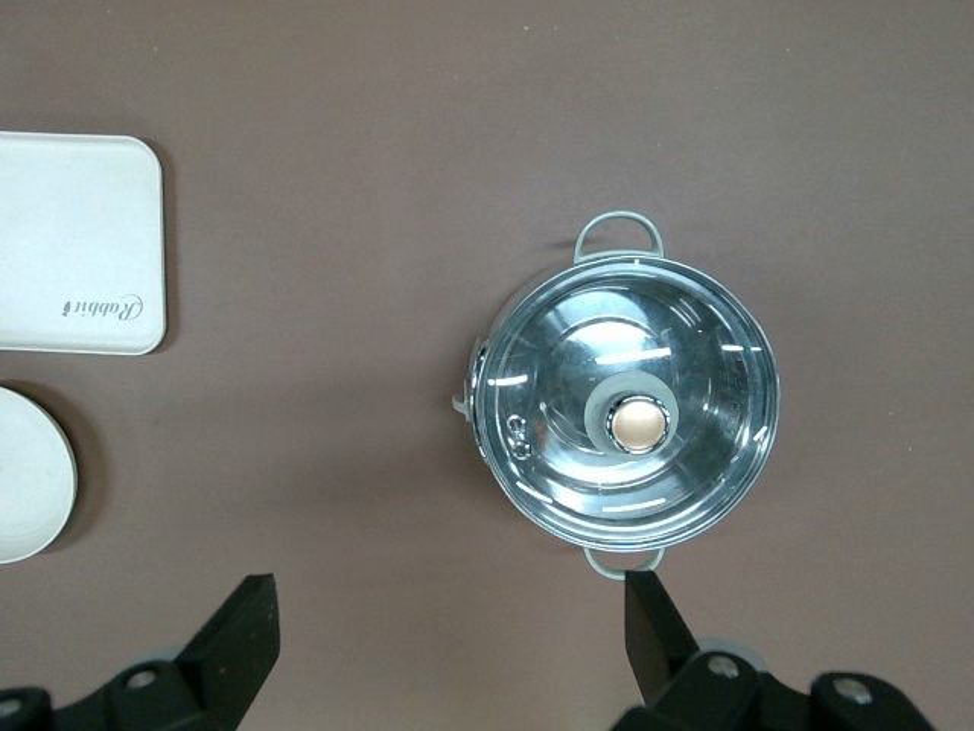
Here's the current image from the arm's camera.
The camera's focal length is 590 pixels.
Query: my fingertips and the steel pot seen at (620,396), less than 23 cm apart?
[1] No [2] Yes
Result: 1
